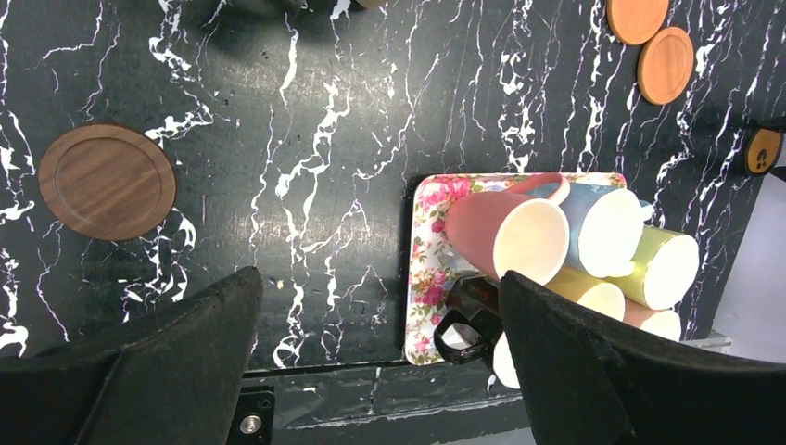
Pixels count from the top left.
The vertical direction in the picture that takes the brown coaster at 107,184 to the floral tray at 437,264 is down.
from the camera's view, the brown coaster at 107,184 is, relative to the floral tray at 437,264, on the left.
